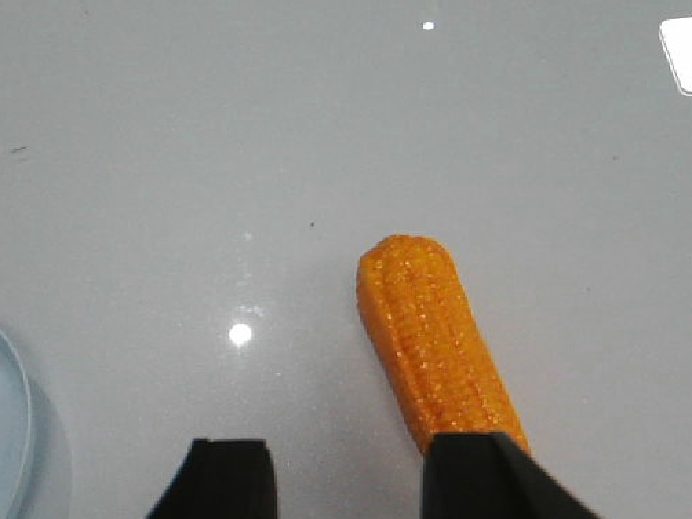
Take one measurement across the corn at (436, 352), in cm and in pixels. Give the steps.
True size ≈ 4.2 cm
Endpoints: (387, 373), (480, 335)
Size in the image = √((480 - 387)² + (373 - 335)²) = 100 px
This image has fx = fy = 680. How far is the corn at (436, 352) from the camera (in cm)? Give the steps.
Distance = focal length · true size / size in the image = 680 · 4.2 / 100 = 28.6 cm
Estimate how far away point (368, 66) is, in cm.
42.5
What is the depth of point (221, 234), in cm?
36.9
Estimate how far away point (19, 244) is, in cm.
38.4
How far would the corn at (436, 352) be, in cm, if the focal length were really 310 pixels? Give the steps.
Distance = focal length · true size / size in the image = 310 · 4.2 / 100 = 13.0 cm
